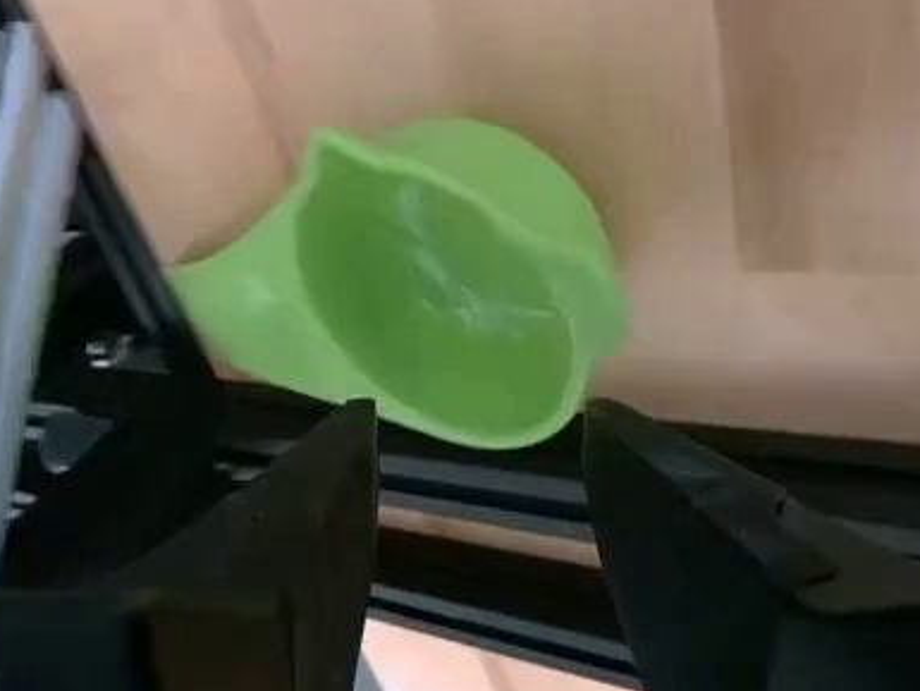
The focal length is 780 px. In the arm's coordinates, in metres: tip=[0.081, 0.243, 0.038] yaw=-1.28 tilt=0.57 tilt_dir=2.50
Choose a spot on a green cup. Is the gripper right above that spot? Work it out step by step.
Green cup: at (448, 314)
Spot straight below the gripper: (555, 317)
Gap right in the image: about -0.023 m
Gap up in the image: about -0.013 m
Image right, in the arm's axes = (cos(yaw), sin(yaw)) = (cos(-1.28), sin(-1.28)) = (0.287, -0.958)
Image up, in the arm's axes = (-sin(yaw), cos(yaw)) = (0.958, 0.287)
Move = gap right * image right + gap up * image up = -0.023 * (0.287, -0.958) + (-0.013) * (0.958, 0.287) = (-0.019, 0.018) m
Target = tip + move = (0.081, 0.243) + (-0.019, 0.018) = (0.062, 0.261) m
Distance to move = sqrt((-0.019)^2 + 0.018^2) = 0.026 m
Lined up (within 0.02 m)? 0.026 >= 0.02, so no
